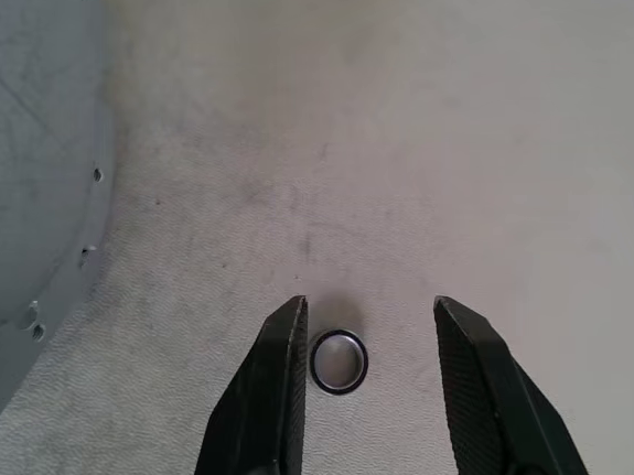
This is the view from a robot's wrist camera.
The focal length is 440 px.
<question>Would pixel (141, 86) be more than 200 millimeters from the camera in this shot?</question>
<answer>No</answer>
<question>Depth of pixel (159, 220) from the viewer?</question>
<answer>Depth: 14 centimeters.</answer>
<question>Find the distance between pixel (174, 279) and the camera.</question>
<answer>I'd estimate 14 centimeters.</answer>
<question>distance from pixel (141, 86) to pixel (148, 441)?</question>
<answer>approx 11 centimeters</answer>
